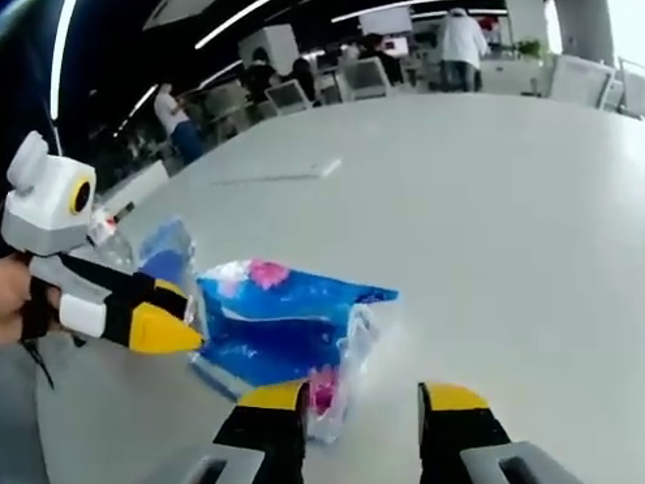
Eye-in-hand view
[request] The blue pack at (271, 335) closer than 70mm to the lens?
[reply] No
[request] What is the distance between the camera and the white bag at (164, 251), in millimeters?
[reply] About 333mm
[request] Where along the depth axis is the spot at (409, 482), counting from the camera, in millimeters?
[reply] About 85mm
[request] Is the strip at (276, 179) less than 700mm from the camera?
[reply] Yes
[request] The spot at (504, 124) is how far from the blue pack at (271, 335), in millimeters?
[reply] About 503mm
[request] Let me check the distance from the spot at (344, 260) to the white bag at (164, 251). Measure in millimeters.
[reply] About 259mm
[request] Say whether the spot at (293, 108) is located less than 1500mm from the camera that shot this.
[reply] No
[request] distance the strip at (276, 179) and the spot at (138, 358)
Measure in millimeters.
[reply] About 326mm
